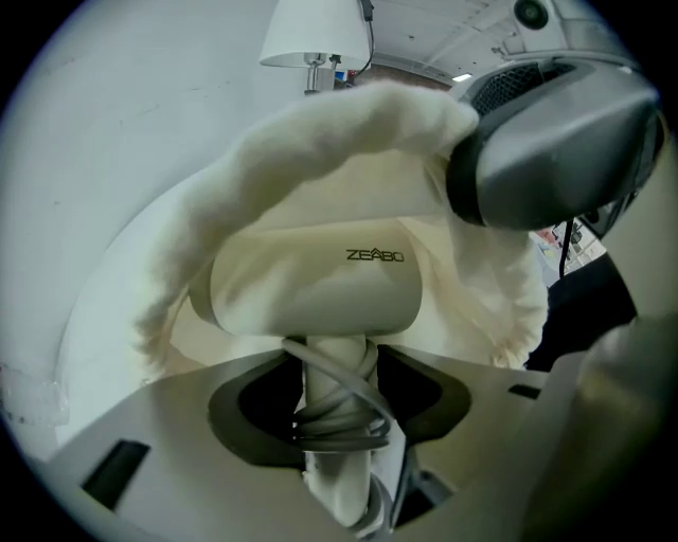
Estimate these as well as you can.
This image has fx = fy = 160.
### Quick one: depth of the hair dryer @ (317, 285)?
That's 6.9cm.

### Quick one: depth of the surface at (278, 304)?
That's 6.8cm.

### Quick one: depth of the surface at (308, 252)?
That's 7.0cm.

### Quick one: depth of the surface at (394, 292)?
That's 7.0cm.

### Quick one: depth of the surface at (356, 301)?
That's 7.0cm.

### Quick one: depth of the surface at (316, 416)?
That's 6.2cm.

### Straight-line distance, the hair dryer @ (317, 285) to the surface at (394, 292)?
I'd say 3.5cm.

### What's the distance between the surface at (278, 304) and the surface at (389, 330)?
Somewhere around 5.5cm.

